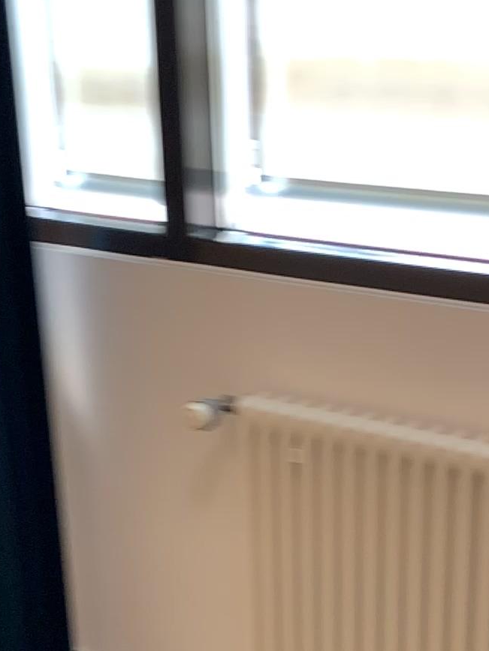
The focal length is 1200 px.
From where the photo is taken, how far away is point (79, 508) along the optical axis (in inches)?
105

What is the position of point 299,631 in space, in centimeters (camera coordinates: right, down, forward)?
(10, 58, 223)

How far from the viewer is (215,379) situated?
2327mm

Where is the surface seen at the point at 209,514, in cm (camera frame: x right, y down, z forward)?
(-7, 37, 231)

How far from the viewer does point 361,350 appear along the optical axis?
2.13 meters

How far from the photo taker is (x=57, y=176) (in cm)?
246

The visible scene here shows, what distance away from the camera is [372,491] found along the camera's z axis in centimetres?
207

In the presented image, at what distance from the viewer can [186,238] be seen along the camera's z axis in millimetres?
2358

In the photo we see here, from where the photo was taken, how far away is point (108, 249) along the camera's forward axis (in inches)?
96.0

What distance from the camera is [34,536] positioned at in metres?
2.72

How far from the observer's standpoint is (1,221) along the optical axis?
8.20ft
